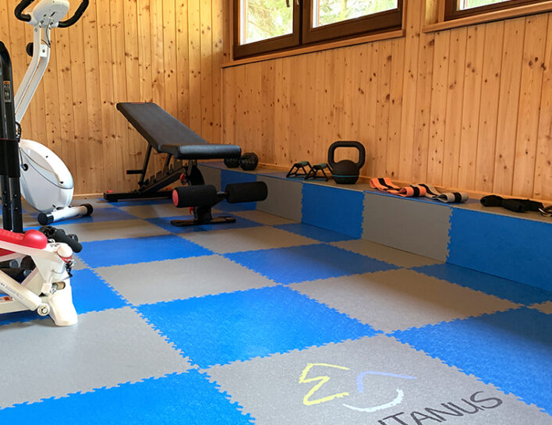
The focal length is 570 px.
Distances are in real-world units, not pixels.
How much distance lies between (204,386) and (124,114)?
3.35 meters

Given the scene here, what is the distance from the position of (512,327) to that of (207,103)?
4.59m

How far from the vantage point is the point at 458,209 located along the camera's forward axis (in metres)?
3.28

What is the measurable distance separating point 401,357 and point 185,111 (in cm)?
463

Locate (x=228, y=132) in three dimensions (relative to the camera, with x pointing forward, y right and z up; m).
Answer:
(6.28, -0.52, 0.89)

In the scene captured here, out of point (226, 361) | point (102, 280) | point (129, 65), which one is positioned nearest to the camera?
point (226, 361)

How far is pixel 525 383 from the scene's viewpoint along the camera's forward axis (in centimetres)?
186

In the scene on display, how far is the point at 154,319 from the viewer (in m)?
2.39

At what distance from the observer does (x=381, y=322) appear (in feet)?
7.85

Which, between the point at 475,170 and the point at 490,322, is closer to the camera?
the point at 490,322

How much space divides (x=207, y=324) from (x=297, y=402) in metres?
0.73

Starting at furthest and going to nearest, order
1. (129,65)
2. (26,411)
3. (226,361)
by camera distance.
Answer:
(129,65) > (226,361) > (26,411)

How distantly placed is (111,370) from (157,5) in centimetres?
479

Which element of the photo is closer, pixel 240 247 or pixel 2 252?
pixel 2 252

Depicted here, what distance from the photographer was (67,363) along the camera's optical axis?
1935mm

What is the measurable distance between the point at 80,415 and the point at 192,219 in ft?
9.50

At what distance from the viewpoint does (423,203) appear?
3525 mm

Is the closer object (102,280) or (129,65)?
(102,280)

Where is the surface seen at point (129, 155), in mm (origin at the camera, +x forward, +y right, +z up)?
(5832, -1515, 588)

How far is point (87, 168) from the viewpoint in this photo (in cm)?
563

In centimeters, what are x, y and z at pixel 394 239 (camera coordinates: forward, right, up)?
(376, 78, -18)

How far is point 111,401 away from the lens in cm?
169

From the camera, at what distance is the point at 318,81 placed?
16.0ft
